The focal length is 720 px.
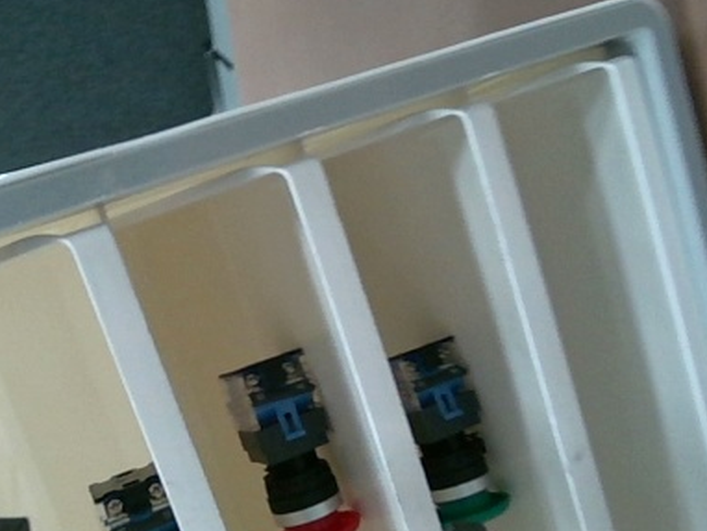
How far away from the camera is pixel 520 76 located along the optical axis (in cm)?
26.7

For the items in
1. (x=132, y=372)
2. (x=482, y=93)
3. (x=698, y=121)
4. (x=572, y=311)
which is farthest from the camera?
(x=572, y=311)

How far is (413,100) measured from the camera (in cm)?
22.8

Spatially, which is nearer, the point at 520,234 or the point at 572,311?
the point at 520,234

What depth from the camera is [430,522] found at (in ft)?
0.772

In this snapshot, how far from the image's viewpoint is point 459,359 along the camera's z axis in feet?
1.036

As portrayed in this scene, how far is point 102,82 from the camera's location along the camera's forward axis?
99.48 inches

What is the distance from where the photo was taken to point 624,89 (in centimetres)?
27.5

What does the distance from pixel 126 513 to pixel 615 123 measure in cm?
23.2

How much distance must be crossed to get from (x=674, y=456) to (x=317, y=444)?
15.4 cm

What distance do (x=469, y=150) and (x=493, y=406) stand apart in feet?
0.367

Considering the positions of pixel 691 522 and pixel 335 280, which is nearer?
pixel 335 280

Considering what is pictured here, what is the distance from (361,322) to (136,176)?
0.269ft

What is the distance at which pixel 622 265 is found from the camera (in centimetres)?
30.6

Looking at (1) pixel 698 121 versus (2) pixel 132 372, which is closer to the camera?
(2) pixel 132 372

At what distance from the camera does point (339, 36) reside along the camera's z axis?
0.495 meters

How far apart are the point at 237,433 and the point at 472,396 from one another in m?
0.102

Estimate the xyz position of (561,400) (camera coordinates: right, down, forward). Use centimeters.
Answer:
(7.3, 4.8, 26.1)

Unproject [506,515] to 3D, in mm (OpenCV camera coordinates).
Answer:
(67, 110, 319)

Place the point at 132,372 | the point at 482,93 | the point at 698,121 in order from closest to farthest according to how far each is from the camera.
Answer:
the point at 132,372
the point at 482,93
the point at 698,121

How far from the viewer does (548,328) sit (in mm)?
259

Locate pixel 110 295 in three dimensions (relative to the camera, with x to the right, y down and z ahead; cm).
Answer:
(-6.5, 0.8, 18.6)

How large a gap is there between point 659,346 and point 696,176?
7.0 cm
